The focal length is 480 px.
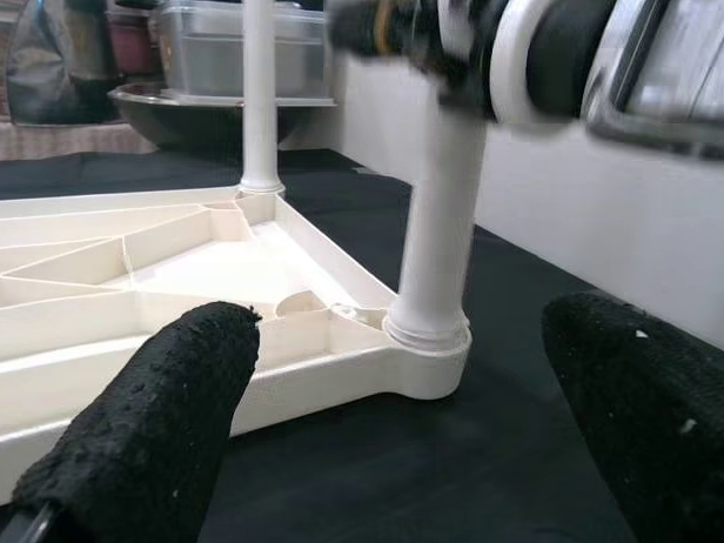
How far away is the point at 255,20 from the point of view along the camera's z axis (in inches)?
18.59

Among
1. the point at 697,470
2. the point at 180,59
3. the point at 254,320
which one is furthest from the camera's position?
the point at 180,59

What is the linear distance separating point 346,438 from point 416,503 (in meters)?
0.05

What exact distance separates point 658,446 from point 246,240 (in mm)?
409

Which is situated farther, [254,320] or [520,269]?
[520,269]

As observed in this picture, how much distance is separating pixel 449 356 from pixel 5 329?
9.75 inches

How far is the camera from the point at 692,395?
6.2 cm

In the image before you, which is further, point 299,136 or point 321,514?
point 299,136

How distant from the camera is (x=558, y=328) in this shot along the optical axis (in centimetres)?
9.5

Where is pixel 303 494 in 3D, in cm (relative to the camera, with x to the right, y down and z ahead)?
(-2.6, 9.9, 21.0)

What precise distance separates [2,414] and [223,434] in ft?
0.62

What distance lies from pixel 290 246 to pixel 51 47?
0.69 metres

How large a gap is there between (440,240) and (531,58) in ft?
0.34

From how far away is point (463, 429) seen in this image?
253mm

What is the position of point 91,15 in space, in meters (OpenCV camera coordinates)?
(-0.484, -0.457, 0.846)

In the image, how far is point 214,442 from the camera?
0.254 feet

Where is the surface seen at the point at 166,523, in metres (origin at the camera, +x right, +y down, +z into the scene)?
(-0.026, 0.033, 0.062)

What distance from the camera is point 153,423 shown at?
0.199ft

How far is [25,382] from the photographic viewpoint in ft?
0.70

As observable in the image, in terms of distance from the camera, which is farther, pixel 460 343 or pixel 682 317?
pixel 682 317

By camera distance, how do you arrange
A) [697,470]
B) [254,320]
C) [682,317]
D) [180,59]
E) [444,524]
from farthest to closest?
1. [180,59]
2. [682,317]
3. [444,524]
4. [254,320]
5. [697,470]

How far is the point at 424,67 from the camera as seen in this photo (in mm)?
188

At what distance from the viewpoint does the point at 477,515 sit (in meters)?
0.20
